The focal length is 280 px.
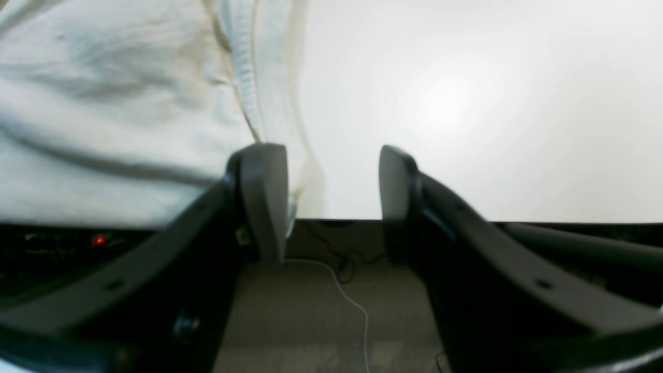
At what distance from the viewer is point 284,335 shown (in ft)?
2.79

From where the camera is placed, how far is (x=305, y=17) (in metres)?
0.17

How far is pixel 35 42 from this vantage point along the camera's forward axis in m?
0.15

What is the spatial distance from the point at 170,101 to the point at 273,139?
6.0 centimetres

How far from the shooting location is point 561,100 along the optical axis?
195 mm

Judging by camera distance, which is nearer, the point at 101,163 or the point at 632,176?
the point at 101,163

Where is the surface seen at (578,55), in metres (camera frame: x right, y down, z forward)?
(0.172, -0.092, 0.196)

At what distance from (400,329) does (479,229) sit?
0.95 meters

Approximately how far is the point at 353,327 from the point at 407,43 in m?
0.87

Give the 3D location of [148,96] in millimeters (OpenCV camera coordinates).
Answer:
(-102, -50, 157)

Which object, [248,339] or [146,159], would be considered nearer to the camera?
[146,159]

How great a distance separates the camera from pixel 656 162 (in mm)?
206

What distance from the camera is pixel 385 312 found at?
889 mm

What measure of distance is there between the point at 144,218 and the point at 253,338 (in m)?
0.81

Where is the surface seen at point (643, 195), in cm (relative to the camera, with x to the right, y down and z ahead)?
(22.9, 0.6, 20.5)

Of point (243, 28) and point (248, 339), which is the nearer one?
point (243, 28)

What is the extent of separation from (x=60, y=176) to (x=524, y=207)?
0.28 m

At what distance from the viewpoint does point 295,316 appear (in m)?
0.85

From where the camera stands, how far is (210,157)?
0.530ft

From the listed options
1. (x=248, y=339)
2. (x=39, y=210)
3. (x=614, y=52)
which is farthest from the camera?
(x=248, y=339)

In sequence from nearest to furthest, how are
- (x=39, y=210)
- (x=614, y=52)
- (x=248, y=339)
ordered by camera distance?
(x=39, y=210), (x=614, y=52), (x=248, y=339)

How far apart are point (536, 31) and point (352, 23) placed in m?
0.13

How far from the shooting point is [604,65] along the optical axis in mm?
200
